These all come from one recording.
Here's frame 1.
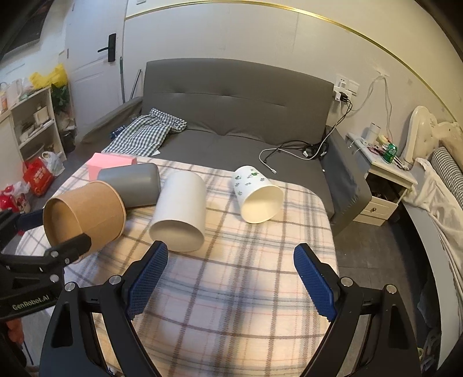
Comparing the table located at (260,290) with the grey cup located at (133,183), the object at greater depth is the grey cup.
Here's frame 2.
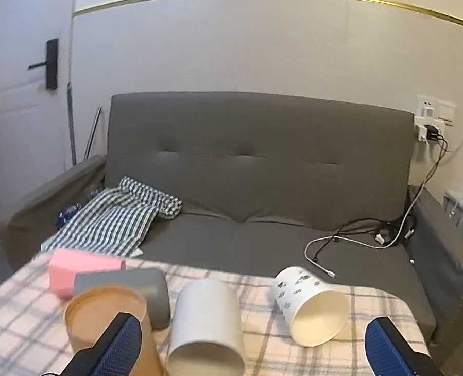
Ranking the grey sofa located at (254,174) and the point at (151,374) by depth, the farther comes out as the grey sofa located at (254,174).
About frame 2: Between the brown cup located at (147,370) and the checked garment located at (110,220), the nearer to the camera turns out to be the brown cup.
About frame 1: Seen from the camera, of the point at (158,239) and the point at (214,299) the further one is the point at (158,239).
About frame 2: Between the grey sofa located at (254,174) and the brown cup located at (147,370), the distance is 91 centimeters.
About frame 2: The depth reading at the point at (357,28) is 101 centimeters.
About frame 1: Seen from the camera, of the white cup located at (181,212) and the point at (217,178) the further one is the point at (217,178).
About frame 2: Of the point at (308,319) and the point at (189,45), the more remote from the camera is the point at (189,45).
